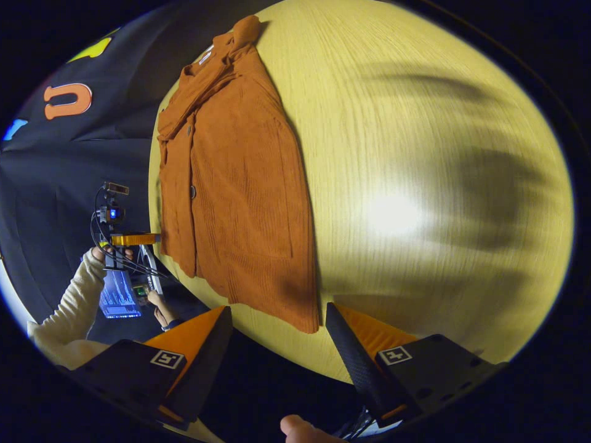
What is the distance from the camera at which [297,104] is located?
0.495ft

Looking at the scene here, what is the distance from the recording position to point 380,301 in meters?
0.12

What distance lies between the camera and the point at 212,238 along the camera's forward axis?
0.26 meters

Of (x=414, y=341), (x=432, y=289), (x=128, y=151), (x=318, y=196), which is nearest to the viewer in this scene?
(x=414, y=341)

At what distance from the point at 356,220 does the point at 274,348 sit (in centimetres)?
20.9

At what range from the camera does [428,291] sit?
99 mm

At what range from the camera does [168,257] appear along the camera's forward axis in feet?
1.54

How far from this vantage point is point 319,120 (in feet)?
0.46

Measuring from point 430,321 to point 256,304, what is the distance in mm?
178

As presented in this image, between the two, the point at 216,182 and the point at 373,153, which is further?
the point at 216,182

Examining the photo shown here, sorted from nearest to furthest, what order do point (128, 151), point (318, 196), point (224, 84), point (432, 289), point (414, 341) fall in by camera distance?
point (414, 341), point (432, 289), point (318, 196), point (224, 84), point (128, 151)

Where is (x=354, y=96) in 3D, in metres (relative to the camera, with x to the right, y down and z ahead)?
(0.047, -0.106, 0.116)

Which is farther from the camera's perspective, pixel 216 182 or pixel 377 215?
pixel 216 182

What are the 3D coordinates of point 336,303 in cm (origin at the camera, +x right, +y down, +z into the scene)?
(3.4, 7.5, 14.6)

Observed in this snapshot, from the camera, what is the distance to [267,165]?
0.18 metres

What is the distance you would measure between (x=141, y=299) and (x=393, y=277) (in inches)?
65.97

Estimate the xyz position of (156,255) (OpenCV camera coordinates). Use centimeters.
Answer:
(-53.7, 14.7, 62.1)

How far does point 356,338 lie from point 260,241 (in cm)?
13.3

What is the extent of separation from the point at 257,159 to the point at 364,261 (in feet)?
0.47

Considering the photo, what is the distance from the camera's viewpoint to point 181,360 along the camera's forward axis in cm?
5.5

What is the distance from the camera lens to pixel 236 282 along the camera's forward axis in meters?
0.22

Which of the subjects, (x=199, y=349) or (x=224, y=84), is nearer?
(x=199, y=349)

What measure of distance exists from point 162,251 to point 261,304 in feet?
1.34
